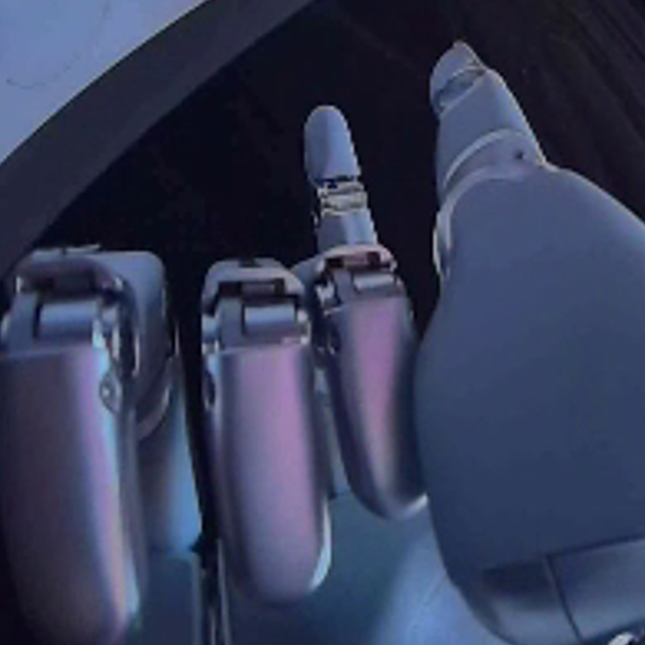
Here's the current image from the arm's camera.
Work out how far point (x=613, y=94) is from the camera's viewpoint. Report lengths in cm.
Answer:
It's 129.0 centimeters away.
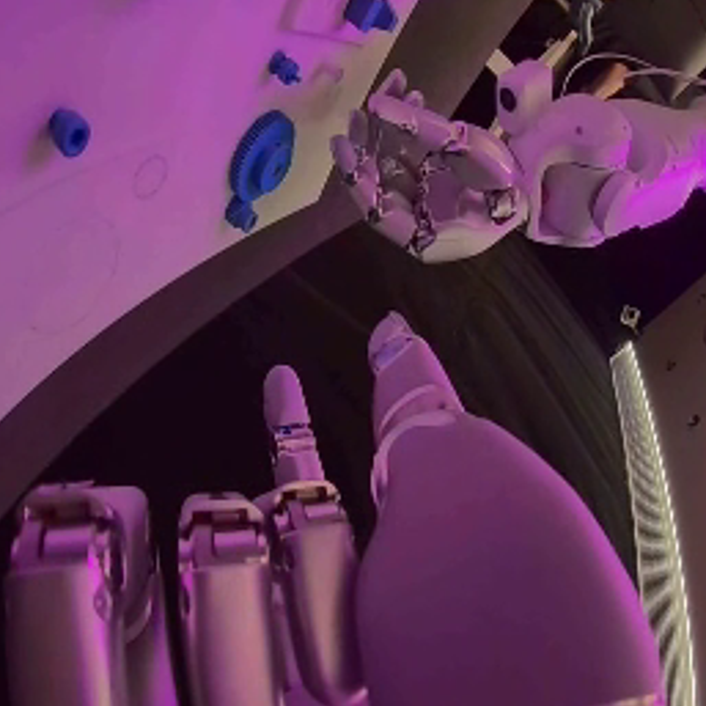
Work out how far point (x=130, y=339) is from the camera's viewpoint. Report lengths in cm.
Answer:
It's 27.6 centimeters away.
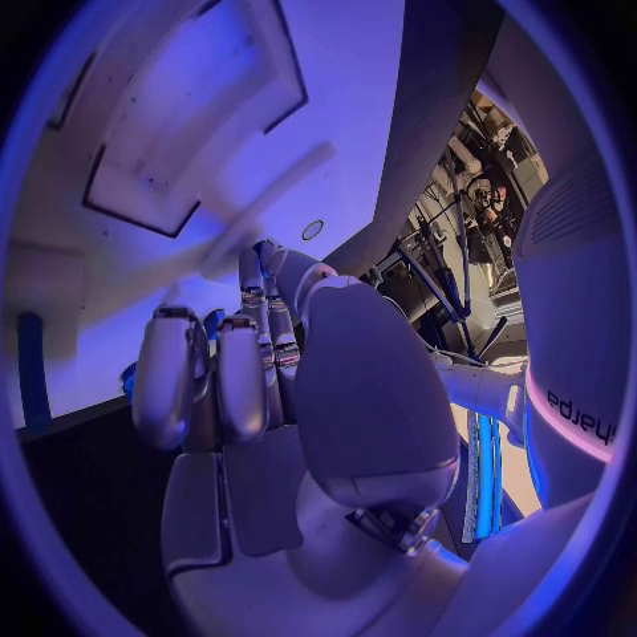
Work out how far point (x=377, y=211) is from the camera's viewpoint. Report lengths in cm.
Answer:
It's 22.5 centimeters away.
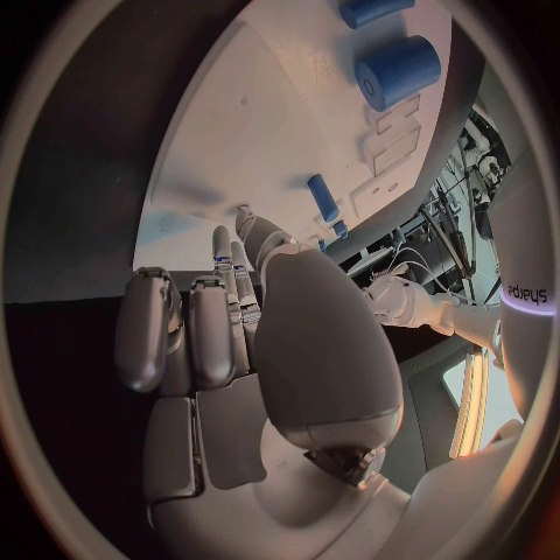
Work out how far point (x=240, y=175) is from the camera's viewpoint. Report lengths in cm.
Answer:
It's 12.0 centimeters away.
